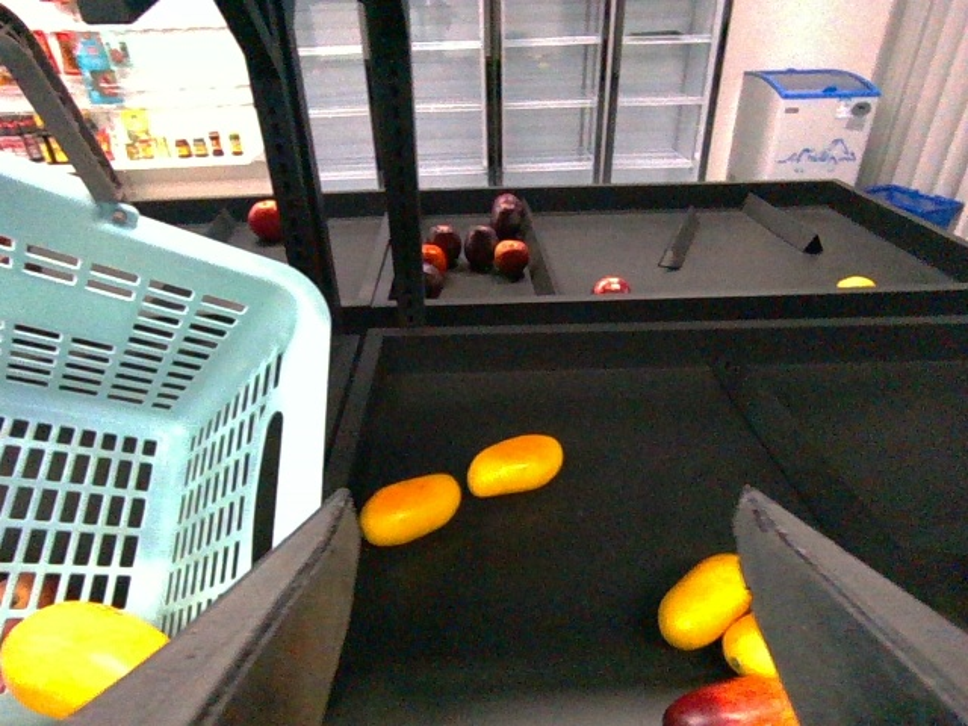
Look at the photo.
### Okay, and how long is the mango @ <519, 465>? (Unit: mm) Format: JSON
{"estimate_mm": 116}

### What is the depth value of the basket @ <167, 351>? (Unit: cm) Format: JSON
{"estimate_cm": 40.5}

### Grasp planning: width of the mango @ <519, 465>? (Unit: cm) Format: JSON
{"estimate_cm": 6.3}

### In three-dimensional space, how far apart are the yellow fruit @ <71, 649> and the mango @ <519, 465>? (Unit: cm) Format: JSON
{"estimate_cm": 44.5}

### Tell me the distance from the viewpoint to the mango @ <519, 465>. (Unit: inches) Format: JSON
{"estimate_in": 26.8}

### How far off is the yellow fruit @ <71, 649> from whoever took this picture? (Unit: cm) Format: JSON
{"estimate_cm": 32.6}

